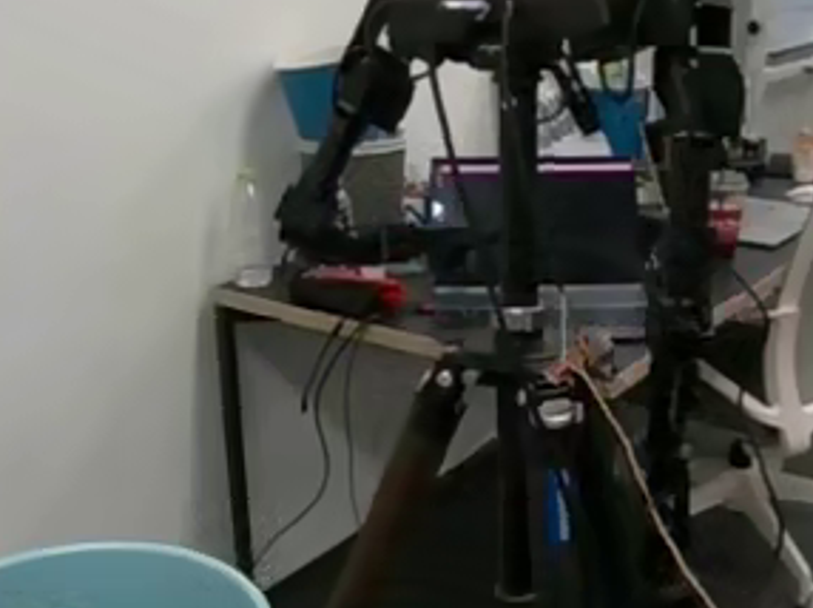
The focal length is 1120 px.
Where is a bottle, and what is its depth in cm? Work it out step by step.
Location: (251, 251)
Endpoints: (251, 171), (251, 288)
Size in pixels = 288 - 171 = 117 px
Physical size ≈ 21.0 cm
Depth = focal length * physical size / size in pixels = 1120 * 21.0 / 117 = 201.0 cm
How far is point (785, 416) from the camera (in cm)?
218.1
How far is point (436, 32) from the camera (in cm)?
87.7
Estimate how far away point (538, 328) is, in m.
0.917
